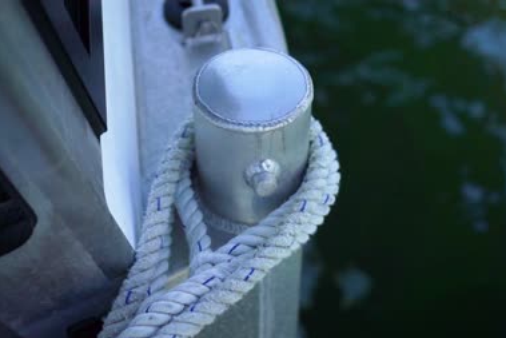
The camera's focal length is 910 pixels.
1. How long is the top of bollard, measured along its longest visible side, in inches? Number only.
4.5
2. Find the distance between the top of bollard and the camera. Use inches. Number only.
35.1
